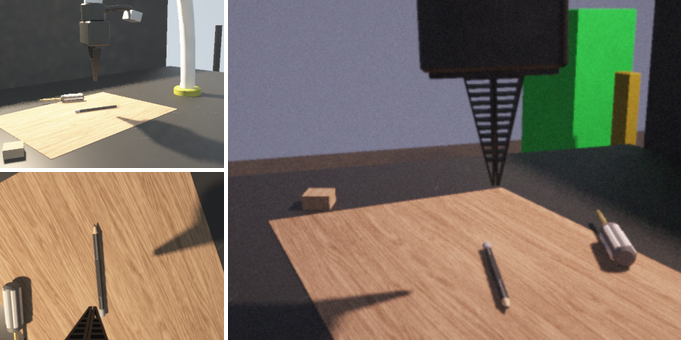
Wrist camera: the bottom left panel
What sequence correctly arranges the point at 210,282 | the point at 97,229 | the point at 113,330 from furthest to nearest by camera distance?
the point at 113,330, the point at 210,282, the point at 97,229

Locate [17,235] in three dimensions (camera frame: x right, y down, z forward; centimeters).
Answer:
(-12.4, -2.6, 24.1)

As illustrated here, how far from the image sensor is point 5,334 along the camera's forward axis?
0.28 m

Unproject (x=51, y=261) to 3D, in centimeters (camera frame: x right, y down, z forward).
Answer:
(-8.3, 0.8, 25.0)

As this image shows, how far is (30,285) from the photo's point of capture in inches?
10.23

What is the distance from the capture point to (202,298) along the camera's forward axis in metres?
0.26

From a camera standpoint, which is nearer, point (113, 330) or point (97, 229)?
point (97, 229)

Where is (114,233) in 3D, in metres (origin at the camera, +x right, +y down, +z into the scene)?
(0.003, -0.029, 0.238)

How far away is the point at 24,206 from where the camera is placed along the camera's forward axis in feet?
0.76

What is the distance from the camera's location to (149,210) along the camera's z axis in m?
0.23

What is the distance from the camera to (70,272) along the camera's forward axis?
0.832 ft

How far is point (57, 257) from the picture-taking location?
248mm

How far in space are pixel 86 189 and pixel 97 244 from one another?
0.07 meters

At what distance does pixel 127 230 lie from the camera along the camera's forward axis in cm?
23.7

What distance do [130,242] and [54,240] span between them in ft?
0.33

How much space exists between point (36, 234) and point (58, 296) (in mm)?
92

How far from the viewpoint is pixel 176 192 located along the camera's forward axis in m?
0.22

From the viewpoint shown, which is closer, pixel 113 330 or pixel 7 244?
pixel 7 244

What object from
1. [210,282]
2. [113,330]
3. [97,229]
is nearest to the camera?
[97,229]

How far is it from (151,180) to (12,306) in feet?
0.79

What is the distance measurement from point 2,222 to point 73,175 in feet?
0.36

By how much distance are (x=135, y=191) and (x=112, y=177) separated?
0.105 ft
